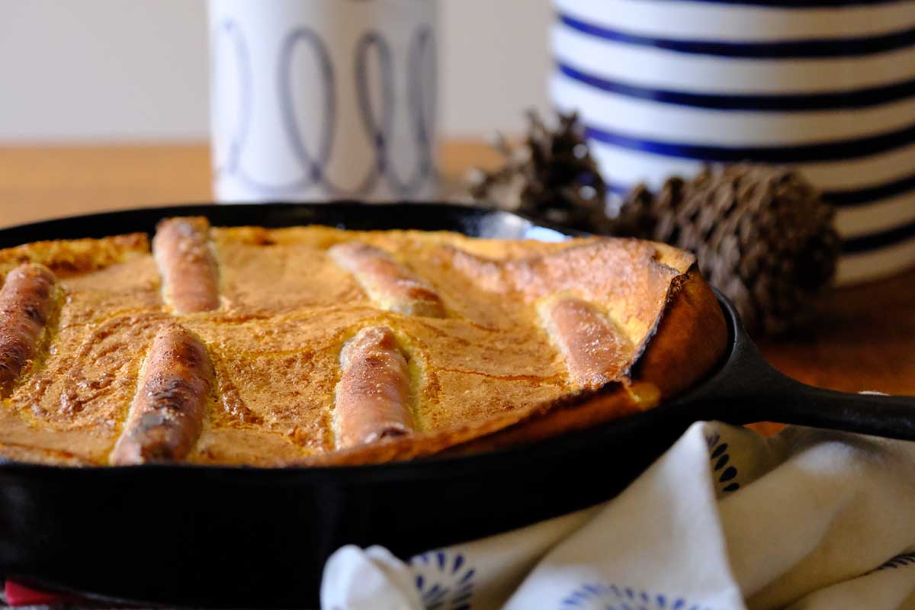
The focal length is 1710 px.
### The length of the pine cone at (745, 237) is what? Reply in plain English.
I'd guess 9.5 cm.

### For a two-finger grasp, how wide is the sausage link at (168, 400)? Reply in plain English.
Best guess: 2.2 cm.

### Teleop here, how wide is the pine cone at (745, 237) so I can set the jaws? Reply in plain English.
About 6.0 cm across.

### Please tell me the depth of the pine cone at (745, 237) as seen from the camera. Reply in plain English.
Depth: 74.5 cm.

